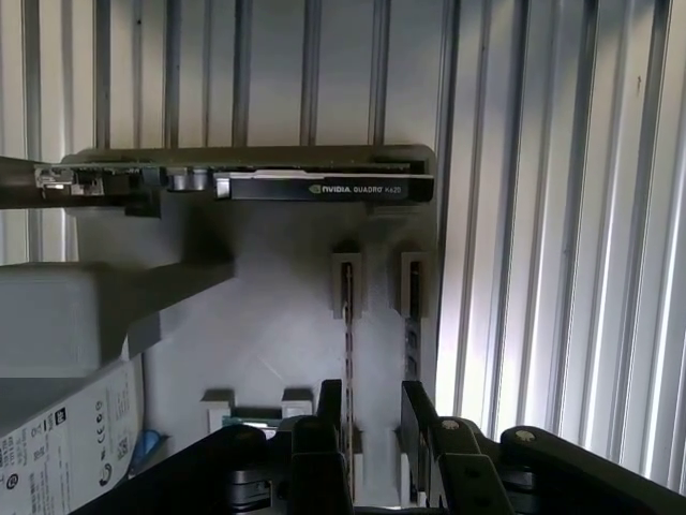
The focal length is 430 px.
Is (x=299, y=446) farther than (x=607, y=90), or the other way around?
(x=607, y=90)

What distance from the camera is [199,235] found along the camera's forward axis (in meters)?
0.240

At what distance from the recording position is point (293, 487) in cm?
8.2

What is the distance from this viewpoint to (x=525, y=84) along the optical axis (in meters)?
0.238

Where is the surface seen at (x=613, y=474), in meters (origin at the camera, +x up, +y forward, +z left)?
(-0.046, 0.090, -0.058)

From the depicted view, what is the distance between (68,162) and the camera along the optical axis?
0.239 m

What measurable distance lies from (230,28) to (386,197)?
149 mm

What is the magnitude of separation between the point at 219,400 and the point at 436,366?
12.8 cm

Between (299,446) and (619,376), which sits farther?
(619,376)

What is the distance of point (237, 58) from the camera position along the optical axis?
238 millimetres

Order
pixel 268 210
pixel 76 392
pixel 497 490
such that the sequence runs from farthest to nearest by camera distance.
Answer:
1. pixel 268 210
2. pixel 76 392
3. pixel 497 490

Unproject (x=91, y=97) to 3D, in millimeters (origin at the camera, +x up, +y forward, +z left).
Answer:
(94, 239, 144)

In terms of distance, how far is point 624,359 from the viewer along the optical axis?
256 mm

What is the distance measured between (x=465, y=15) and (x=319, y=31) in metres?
0.082

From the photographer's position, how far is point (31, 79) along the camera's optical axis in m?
0.238

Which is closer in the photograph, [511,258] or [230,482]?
[230,482]

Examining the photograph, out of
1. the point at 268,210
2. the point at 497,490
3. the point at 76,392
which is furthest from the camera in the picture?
the point at 268,210

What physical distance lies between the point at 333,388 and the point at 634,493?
0.084m

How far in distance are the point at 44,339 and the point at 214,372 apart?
5.86 inches

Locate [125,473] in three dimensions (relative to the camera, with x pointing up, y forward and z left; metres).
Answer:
(-0.114, 0.225, 0.117)

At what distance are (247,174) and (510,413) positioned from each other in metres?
0.211

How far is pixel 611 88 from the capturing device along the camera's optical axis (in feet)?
0.784

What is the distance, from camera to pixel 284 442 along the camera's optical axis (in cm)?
11.3
